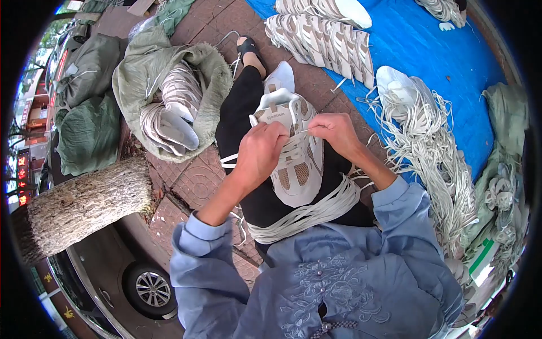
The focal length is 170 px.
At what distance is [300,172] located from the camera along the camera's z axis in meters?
0.326

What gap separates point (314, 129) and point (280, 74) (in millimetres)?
437

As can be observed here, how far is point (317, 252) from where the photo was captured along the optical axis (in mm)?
336

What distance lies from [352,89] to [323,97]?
0.413 ft

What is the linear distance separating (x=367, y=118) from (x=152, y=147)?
3.032 feet

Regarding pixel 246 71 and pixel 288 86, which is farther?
pixel 288 86

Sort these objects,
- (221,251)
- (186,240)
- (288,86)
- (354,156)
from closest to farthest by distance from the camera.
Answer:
(186,240) → (354,156) → (221,251) → (288,86)

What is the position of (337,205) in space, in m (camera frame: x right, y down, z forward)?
(0.139, 0.079, 0.345)

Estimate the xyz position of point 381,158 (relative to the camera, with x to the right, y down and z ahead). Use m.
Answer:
(0.465, -0.042, 0.628)

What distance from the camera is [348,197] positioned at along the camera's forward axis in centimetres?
34.9

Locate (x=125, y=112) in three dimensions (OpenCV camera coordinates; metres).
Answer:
(-0.691, -0.266, 0.563)

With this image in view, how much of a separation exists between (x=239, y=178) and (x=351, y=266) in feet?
0.708

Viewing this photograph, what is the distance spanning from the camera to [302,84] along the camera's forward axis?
0.637 meters

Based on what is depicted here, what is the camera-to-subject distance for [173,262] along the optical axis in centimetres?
24.3

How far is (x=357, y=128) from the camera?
24.74 inches

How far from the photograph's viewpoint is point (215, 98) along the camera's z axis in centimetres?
64.5

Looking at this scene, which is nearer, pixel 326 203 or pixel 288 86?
pixel 326 203

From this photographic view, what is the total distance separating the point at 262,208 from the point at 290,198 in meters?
0.101

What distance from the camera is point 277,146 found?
26.0 centimetres

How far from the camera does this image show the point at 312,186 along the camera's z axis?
1.060ft

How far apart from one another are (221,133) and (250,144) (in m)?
0.144

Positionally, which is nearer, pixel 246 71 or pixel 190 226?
pixel 190 226

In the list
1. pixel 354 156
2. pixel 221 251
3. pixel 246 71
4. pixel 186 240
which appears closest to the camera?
pixel 186 240
